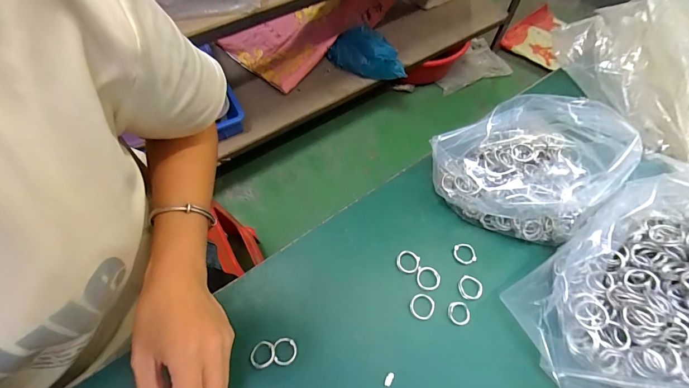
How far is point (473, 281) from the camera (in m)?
0.305
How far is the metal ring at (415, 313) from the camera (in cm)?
29.9
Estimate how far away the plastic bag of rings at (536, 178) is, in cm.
31.2
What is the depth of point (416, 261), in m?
0.315
